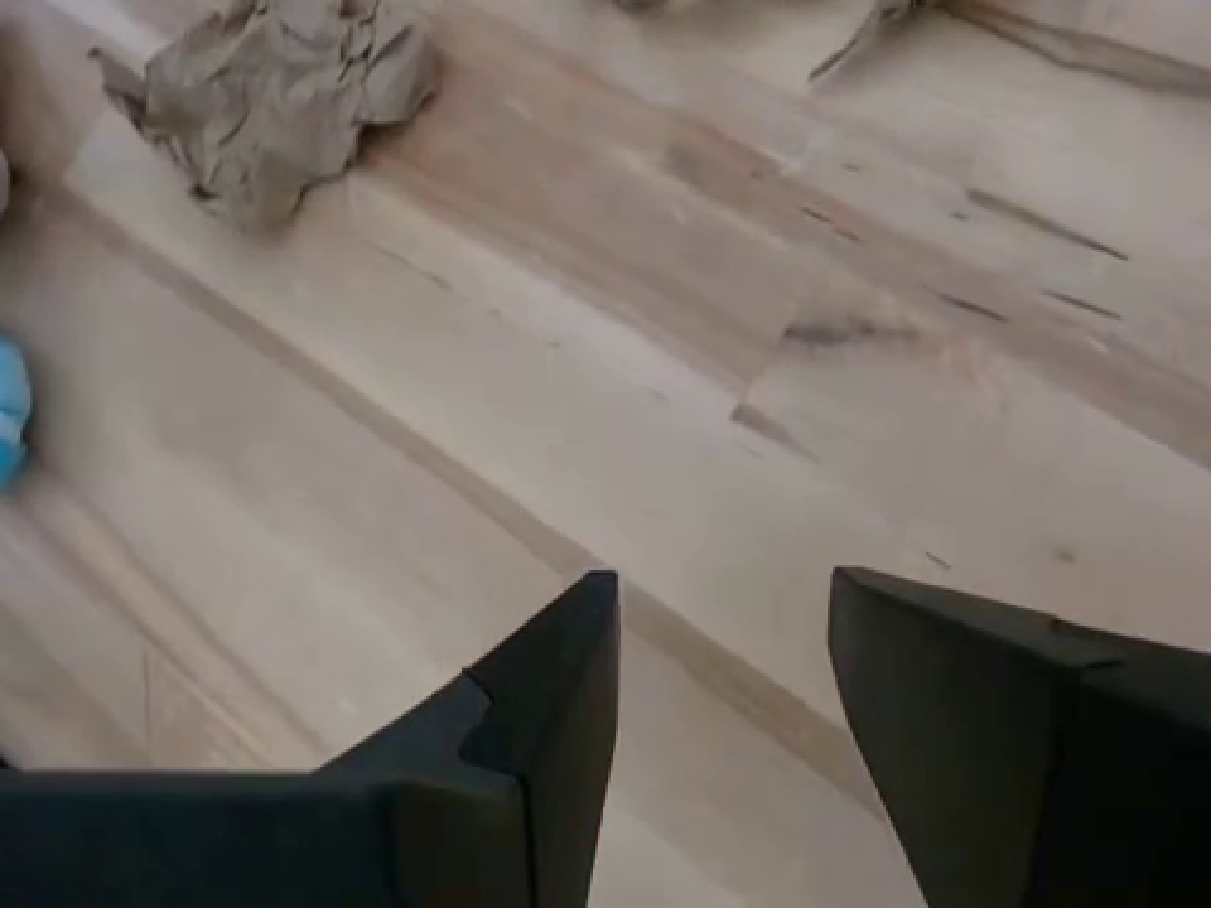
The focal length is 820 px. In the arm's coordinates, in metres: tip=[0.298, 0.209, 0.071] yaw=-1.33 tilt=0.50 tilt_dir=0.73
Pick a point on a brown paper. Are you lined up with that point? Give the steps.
Brown paper: at (253, 102)
Spot straight below the gripper: (781, 566)
Error right in the image ≈ -0.136 m
Error up in the image ≈ 0.121 m
Image right, in the arm's axes = (cos(yaw), sin(yaw)) = (cos(-1.33), sin(-1.33)) = (0.238, -0.971)
Image up, in the arm's axes = (-sin(yaw), cos(yaw)) = (0.971, 0.238)
Move = error right · image right + error up · image up = -0.136 · (0.238, -0.971) + 0.121 · (0.971, 0.238) = (0.085, 0.161) m
New position = tip + move = (0.298, 0.209) + (0.085, 0.161) = (0.383, 0.370) m
Distance to move = √(0.085² + 0.161²) = 0.182 m
Lined up (within 0.02 m)? 0.182 ≥ 0.02, so no
